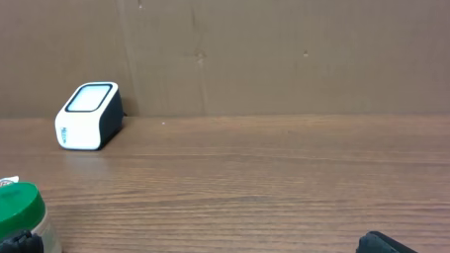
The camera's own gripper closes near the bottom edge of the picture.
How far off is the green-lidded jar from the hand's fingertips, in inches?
10.8 inches

